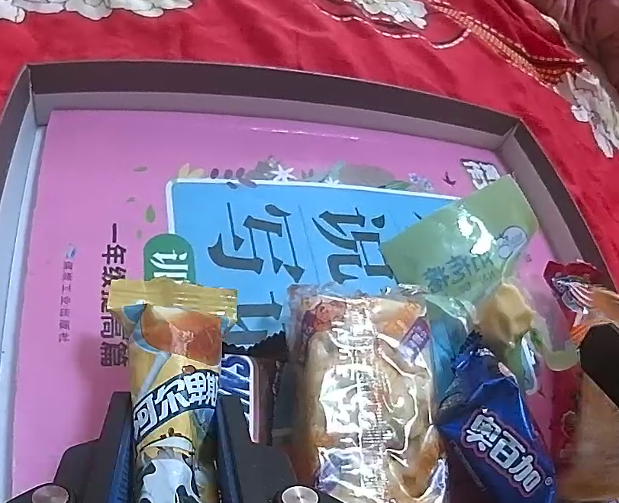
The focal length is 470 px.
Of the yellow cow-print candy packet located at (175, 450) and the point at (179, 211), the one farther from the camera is the point at (179, 211).
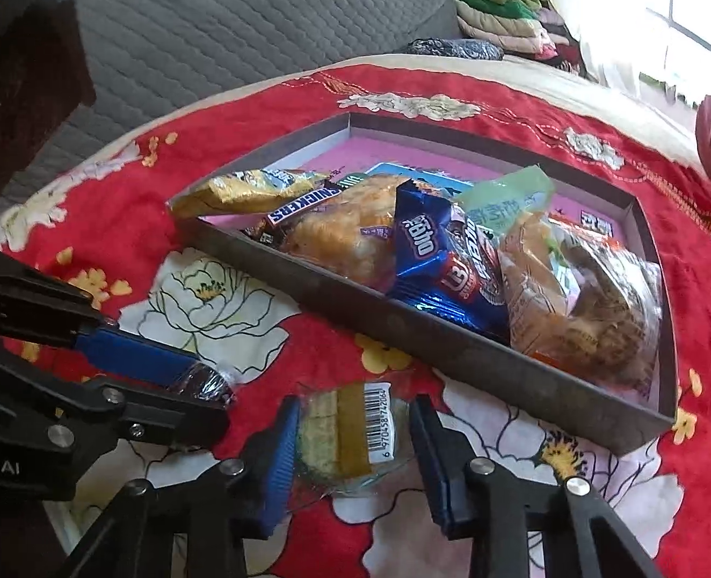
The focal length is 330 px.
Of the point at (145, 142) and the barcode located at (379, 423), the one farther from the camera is the point at (145, 142).
